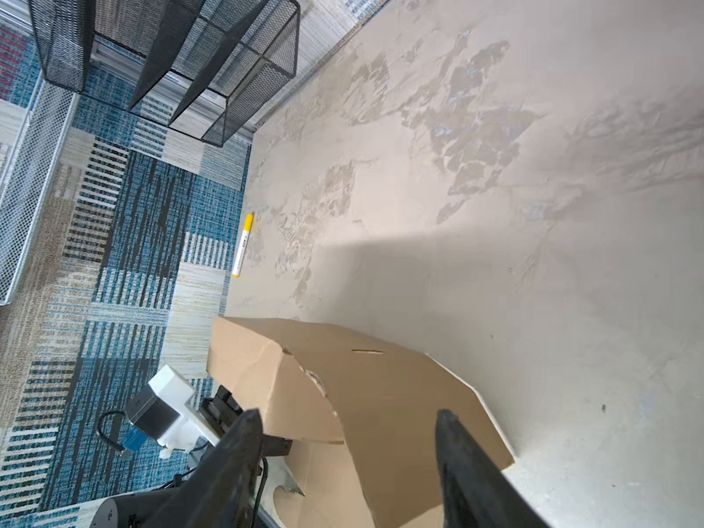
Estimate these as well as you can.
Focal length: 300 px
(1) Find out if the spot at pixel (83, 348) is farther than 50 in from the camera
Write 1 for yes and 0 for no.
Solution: 0
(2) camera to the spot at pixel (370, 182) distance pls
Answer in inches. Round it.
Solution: Estimated at 16 in.
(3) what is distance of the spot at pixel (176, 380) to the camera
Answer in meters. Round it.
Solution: About 0.26 m.
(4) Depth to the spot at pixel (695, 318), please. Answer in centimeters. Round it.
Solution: 17 cm from the camera.
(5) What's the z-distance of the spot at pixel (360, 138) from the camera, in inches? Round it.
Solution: Looks like 17 in.
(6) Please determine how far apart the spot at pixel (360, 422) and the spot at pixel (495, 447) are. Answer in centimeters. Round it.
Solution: Roughly 12 cm.
